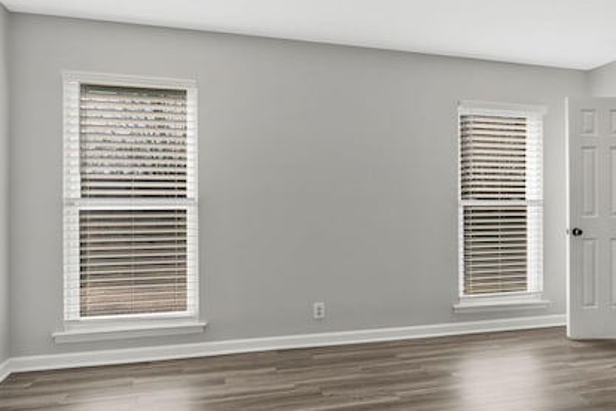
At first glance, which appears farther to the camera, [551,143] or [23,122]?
[551,143]

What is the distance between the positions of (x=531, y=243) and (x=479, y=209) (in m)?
0.71

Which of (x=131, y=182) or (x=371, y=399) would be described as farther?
(x=131, y=182)

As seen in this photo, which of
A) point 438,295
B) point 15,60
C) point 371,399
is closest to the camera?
point 371,399

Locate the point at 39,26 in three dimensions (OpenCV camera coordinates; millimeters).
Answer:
(-2010, -1345, 3619)

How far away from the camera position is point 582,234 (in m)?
4.22

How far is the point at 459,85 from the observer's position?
4454 mm

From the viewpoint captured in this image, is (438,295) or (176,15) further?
(438,295)

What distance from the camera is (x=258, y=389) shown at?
313cm

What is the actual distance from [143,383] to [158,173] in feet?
5.24

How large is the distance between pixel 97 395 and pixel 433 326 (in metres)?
2.85

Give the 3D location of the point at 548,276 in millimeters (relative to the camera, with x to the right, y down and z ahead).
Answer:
(2470, 727, 4642)

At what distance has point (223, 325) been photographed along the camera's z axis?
3.91 meters

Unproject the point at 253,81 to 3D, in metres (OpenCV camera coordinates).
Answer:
(-0.45, -1.05, 3.97)

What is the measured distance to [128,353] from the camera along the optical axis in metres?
3.75

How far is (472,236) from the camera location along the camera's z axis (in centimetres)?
449

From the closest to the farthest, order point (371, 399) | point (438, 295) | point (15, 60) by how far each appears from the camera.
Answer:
point (371, 399), point (15, 60), point (438, 295)

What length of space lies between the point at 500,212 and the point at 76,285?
3873 mm

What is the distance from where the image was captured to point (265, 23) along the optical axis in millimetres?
3715

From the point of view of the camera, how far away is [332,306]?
4126 mm

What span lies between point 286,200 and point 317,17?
1.49m

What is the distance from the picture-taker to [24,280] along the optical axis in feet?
11.8

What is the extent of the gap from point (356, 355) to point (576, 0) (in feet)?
10.3
